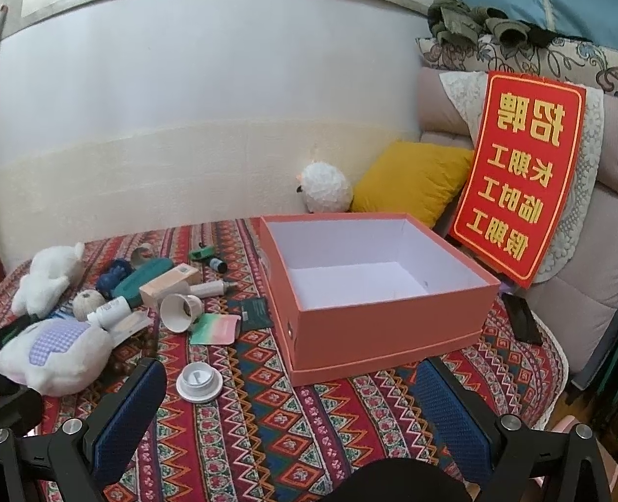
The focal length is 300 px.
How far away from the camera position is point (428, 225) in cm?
86.7

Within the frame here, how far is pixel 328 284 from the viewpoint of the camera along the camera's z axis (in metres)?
0.62

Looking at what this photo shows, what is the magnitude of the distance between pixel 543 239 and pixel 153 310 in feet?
2.82

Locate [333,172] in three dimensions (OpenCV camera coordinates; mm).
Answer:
(86, -268, 1015)

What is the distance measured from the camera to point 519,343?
45.1 centimetres

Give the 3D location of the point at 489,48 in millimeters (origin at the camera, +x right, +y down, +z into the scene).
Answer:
(621, -705, 728)

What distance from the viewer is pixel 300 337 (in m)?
0.33

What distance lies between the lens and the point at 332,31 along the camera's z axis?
88.1 cm

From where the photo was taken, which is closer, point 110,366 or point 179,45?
point 110,366

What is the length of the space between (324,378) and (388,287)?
300mm

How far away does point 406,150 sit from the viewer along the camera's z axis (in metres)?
1.00

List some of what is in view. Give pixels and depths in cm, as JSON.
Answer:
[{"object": "orange box", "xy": [377, 319], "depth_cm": 35.0}]

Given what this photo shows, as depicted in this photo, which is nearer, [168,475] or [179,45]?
[168,475]

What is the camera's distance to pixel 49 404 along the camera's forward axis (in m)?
0.28

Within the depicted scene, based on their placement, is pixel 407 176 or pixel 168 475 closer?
pixel 168 475

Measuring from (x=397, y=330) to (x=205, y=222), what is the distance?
79.0 cm

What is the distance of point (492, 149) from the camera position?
2.255 ft

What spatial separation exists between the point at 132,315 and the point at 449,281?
597mm
